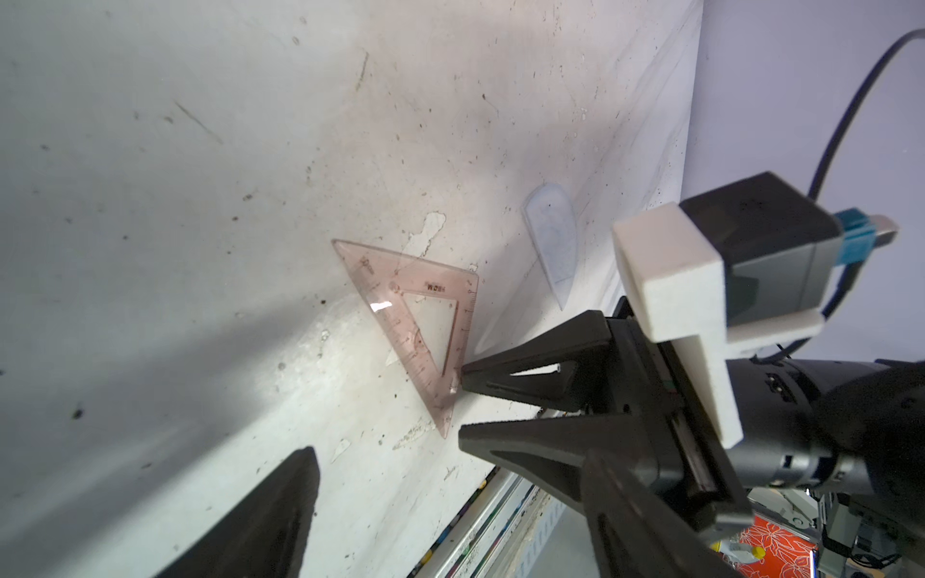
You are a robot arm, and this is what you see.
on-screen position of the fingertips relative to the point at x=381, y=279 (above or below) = Below
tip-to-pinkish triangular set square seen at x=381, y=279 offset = Left 3.1cm; up 2.9cm; forward 6.0cm
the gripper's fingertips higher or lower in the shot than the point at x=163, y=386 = Lower
